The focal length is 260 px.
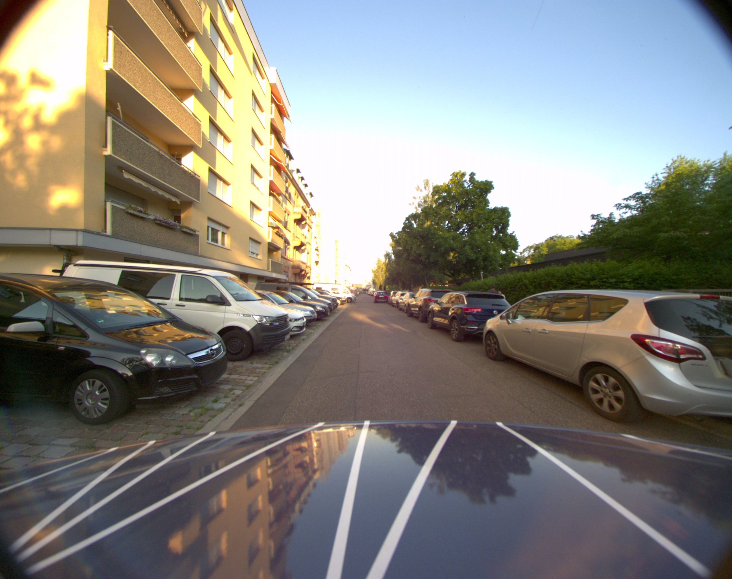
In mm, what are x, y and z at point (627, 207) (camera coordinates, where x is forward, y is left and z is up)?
(10537, -10672, 3477)

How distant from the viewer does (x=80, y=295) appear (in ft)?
12.1

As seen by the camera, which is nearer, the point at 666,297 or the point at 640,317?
the point at 640,317

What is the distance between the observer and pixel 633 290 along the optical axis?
8.24 meters

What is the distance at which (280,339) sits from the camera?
5943 mm

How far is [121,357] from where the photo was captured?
3058mm

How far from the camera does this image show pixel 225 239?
1623 cm

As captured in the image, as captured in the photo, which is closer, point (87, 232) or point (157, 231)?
point (87, 232)

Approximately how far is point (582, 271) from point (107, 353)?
13.0 m

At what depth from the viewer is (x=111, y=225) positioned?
8.38 metres

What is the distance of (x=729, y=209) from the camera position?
8.44 metres

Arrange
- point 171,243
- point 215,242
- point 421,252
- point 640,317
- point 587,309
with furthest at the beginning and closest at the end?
point 421,252 → point 215,242 → point 171,243 → point 587,309 → point 640,317

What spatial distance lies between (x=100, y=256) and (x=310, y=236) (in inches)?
1194

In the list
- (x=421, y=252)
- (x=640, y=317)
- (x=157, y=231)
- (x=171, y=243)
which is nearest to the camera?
(x=640, y=317)

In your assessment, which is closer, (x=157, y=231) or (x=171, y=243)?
(x=157, y=231)

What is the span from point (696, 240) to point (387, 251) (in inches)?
2304

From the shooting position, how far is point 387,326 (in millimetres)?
11630

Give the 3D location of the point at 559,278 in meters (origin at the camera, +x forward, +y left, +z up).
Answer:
(10.44, -7.81, 0.55)

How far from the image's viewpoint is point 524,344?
455 centimetres

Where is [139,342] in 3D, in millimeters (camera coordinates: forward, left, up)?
(3361, 2977, -654)

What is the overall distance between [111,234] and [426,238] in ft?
74.0

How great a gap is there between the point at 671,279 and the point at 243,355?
13.6 meters

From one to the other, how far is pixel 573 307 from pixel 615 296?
762 centimetres
